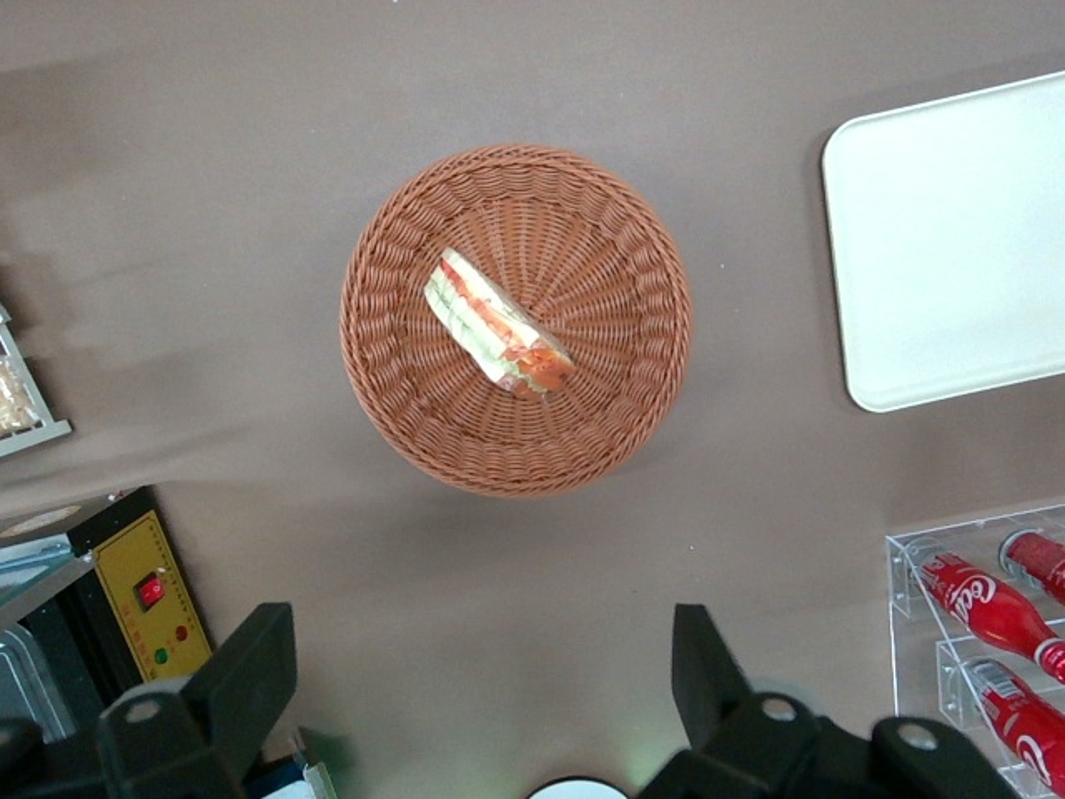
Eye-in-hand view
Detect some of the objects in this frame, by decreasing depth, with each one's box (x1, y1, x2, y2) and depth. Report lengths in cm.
1. clear plastic bin: [885, 506, 1065, 799], 67.0 cm
2. gray rack: [0, 305, 72, 456], 58.3 cm
3. white tray: [822, 73, 1065, 411], 57.4 cm
4. white round object: [0, 506, 80, 538], 57.4 cm
5. brown wicker basket: [341, 145, 691, 496], 56.2 cm
6. red bottle: [907, 538, 1065, 682], 52.6 cm
7. black and yellow machine: [0, 488, 211, 739], 50.9 cm
8. red bottle: [962, 658, 1065, 796], 49.9 cm
9. wrapped sandwich: [424, 248, 574, 400], 46.9 cm

